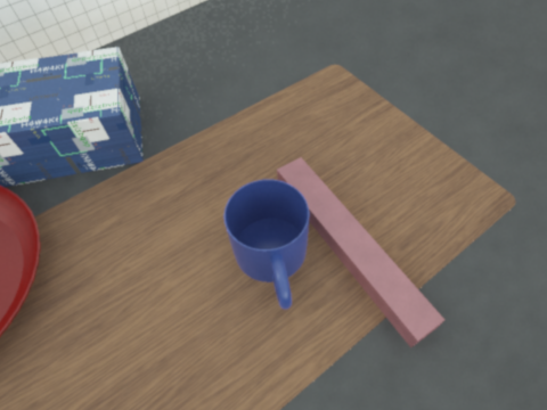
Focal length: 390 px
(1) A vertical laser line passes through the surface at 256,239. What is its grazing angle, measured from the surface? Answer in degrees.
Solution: 90
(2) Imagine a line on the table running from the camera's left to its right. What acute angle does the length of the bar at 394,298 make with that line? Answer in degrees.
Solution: 58
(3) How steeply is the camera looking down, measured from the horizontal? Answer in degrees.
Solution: 56
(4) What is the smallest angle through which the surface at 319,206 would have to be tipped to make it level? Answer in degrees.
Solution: 0
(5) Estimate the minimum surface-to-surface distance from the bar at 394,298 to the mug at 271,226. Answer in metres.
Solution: 0.014
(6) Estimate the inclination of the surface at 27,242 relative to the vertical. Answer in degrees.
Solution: 55
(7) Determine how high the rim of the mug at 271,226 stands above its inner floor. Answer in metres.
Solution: 0.061
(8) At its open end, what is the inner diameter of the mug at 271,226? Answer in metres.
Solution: 0.068
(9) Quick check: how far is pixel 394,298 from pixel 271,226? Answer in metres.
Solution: 0.136
